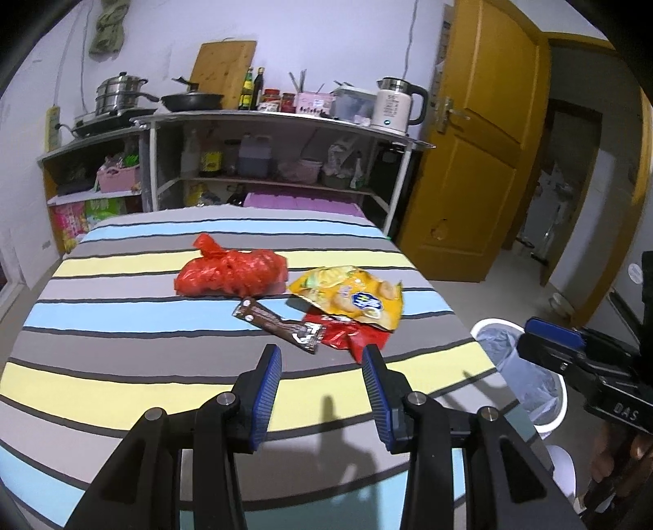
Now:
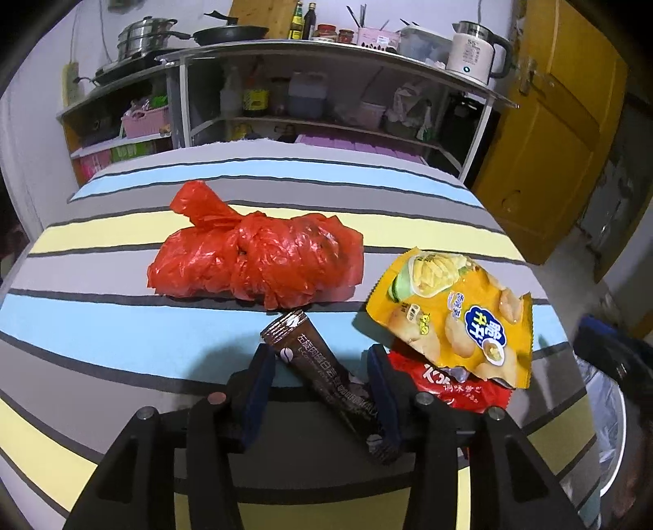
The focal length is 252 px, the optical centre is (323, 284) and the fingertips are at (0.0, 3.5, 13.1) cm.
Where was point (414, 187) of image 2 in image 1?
[329, 231]
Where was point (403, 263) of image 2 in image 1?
[312, 272]
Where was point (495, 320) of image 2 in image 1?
[375, 298]
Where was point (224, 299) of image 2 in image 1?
[217, 295]
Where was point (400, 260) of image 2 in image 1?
[311, 271]
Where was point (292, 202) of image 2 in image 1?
[246, 246]
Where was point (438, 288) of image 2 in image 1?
[333, 283]
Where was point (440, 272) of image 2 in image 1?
[334, 275]
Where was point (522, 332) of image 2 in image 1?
[395, 303]
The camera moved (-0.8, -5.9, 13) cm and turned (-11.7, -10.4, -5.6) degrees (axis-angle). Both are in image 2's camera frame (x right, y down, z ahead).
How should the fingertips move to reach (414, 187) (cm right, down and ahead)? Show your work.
Same point in image 1: (329, 231)
Lens distortion: too large to triangulate
Estimated depth ≈ 26.6 cm
Right of the camera ≈ 10.6 cm
Down from the camera ≈ -11.4 cm
Offset = (right, down, depth) - fingertips = (10.6, -11.4, 26.6) - (0.0, 3.5, 13.1) = (10.6, -14.9, 13.5) cm
Between the fingers? no
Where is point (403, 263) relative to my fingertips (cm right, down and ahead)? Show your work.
Same point in image 1: (312, 272)
Lens distortion: small
Without the rotation = (312, 272) rotated by (11.7, 10.4, 5.6) degrees = (362, 220)
Parallax in y = 220 - 263 = -43 px
Pixels from centre = 220 - 284 = -64 px
Depth = (focal length × move down - pixels from centre × move ahead) / parallax = (252 × (-5.9) - (-64) × 13) / (-43) = (-1486.8 - (-832)) / (-43) = -654.8 / (-43) = 15.2 cm
Right of the camera ≈ 5.1 cm
Down from the camera ≈ -1.3 cm
Offset = (right, down, depth) - fingertips = (5.1, -1.3, 15.2) - (0.0, 3.5, 13.1) = (5.1, -4.8, 2.1) cm
Between the fingers? no
